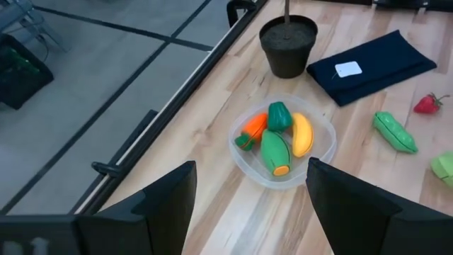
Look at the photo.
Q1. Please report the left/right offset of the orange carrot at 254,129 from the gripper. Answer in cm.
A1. 4 right

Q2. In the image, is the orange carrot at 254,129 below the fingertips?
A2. no

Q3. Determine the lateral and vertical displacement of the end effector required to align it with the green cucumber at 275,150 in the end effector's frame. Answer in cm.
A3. 7 right, 11 down

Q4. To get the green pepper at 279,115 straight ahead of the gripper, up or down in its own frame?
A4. down

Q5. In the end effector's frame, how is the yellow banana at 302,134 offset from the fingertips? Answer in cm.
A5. 12 right, 10 down, 29 forward

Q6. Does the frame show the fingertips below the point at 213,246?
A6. no

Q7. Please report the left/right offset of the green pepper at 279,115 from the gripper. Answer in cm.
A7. 8 right

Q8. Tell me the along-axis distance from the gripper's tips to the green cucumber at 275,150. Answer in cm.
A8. 27

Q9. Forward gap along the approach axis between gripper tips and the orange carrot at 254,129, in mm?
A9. 315

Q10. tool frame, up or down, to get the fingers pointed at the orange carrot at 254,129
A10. down

